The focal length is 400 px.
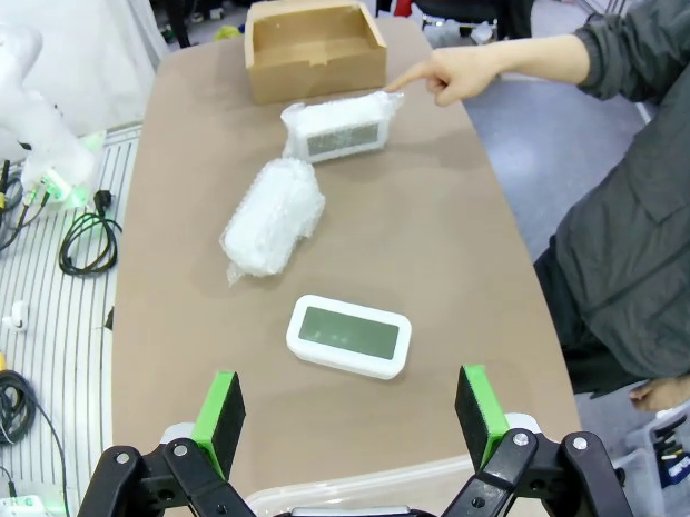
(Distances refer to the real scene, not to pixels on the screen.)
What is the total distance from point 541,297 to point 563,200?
1.457m

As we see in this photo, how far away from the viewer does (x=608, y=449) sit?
120.3cm

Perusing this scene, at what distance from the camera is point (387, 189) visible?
59.3cm

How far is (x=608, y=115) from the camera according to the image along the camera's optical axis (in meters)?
2.024

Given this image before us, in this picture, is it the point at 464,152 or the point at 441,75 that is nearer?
the point at 441,75

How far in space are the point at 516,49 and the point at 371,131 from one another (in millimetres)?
251

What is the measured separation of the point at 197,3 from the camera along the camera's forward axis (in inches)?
93.43

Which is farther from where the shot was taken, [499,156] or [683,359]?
[499,156]

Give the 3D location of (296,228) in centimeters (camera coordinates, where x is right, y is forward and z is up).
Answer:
(-6.2, 51.3, 3.8)

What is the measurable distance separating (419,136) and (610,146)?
1910mm

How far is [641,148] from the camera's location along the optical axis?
447mm

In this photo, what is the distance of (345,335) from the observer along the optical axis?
17.51 inches

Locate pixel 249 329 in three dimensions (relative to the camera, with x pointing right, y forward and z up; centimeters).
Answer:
(-12.1, 49.8, -9.0)

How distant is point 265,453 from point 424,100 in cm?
62.1

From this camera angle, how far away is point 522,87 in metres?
2.087

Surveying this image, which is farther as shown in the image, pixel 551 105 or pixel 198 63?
pixel 551 105

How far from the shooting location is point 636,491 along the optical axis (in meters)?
1.008
